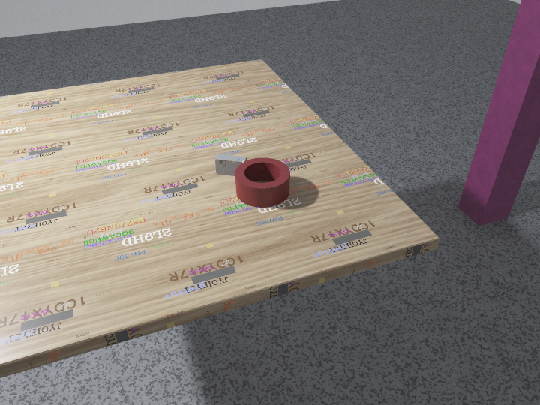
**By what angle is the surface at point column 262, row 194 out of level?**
90 degrees

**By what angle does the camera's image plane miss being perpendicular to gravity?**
52 degrees

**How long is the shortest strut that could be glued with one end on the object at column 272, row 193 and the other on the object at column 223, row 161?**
0.8 cm

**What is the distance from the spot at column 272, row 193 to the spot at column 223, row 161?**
15.5 cm

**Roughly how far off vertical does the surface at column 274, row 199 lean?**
0 degrees

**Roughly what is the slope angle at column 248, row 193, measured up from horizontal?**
90 degrees

